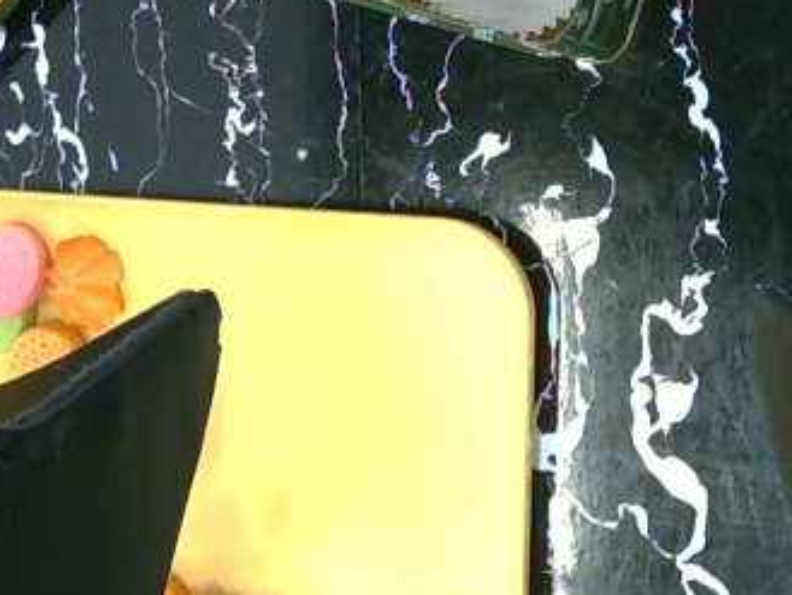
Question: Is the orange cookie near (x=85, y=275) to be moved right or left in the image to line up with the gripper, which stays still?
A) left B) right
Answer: B

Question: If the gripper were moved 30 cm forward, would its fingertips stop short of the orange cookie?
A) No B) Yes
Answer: A

